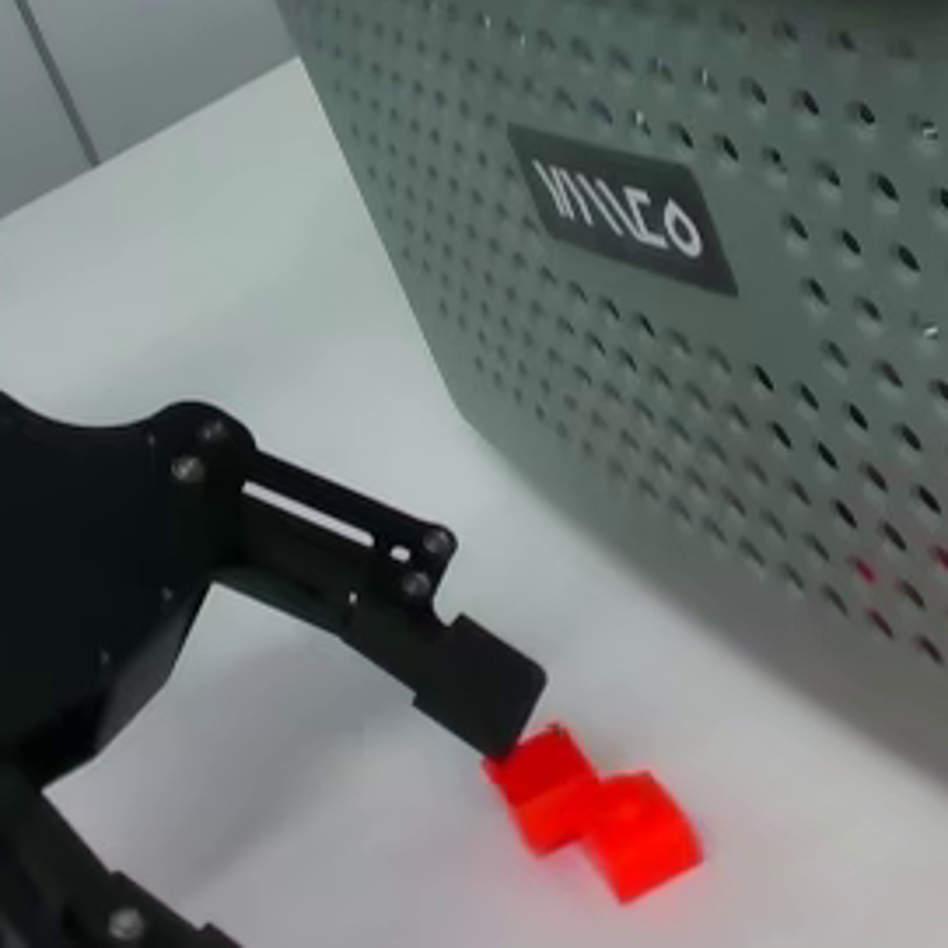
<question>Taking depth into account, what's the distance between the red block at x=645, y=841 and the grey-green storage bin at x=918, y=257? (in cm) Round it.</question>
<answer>About 13 centimetres</answer>
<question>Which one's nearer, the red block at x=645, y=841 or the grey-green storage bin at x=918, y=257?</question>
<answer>The grey-green storage bin</answer>
